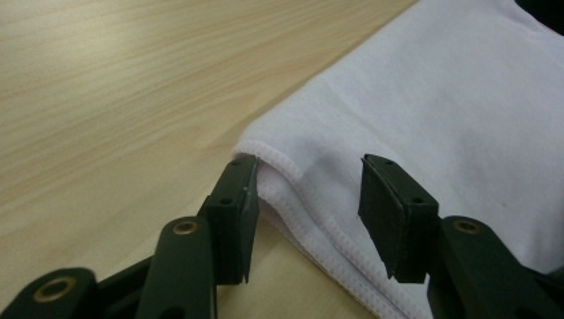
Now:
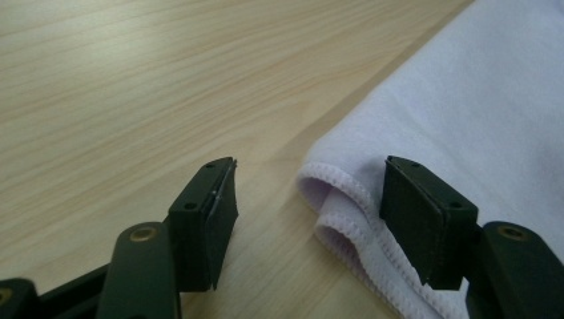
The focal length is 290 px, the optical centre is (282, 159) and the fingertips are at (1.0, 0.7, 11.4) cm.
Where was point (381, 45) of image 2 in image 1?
[328, 42]
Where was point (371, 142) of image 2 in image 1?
[298, 119]
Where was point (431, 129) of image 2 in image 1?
[361, 113]
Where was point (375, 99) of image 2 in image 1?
[310, 85]
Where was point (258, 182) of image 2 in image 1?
[202, 166]
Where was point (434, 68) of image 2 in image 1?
[370, 60]
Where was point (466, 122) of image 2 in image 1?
[396, 108]
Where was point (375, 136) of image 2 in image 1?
[303, 114]
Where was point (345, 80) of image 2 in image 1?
[290, 74]
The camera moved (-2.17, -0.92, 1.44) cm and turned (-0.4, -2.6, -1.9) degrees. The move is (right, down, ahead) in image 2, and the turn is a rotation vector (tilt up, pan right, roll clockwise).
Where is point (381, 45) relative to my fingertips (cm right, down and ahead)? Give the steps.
Same point in image 1: (328, 42)
Lens distortion: small
Corrected for the turn = (328, 42) rotated by (0.4, 2.6, 1.9) degrees = (346, 40)
Disparity in x = 346 - 381 = -35 px
Pixels from centre = 346 - 282 = 64 px
Depth = (focal length * move right - pixels from centre * move ahead) / disparity = (290 * (-2.17) - 64 * 1.44) / (-35) = (-629.3 - 92.16) / (-35) = -721.46 / (-35) = 20.6 cm
Right of the camera = (x - centre x) * depth / focal length = (381 - 282) * 20.6 / 290 = 7.0 cm
Down from the camera = (y - centre y) * depth / focal length = (45 - 159) * 20.6 / 290 = -8.1 cm
Offset = (right, down, depth) - fingertips = (7.0, -8.1, 20.6) - (1.0, 0.7, 11.4) = (6.0, -8.8, 9.2) cm
Between the fingers? no
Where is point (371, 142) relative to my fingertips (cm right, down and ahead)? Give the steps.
Same point in image 1: (298, 119)
Lens distortion: small
Corrected for the turn = (298, 119) rotated by (0.4, 2.6, 1.9) degrees = (313, 118)
Disparity in x = 313 - 371 = -58 px
Pixels from centre = 313 - 282 = 31 px
Depth = (focal length * move right - pixels from centre * move ahead) / disparity = (290 * (-2.17) - 31 * 1.44) / (-58) = (-629.3 - 44.64) / (-58) = -673.94 / (-58) = 11.6 cm
Right of the camera = (x - centre x) * depth / focal length = (371 - 282) * 11.6 / 290 = 3.6 cm
Down from the camera = (y - centre y) * depth / focal length = (142 - 159) * 11.6 / 290 = -0.7 cm
Offset = (right, down, depth) - fingertips = (3.6, -0.7, 11.6) - (1.0, 0.7, 11.4) = (2.6, -1.4, 0.2) cm
Between the fingers? maybe
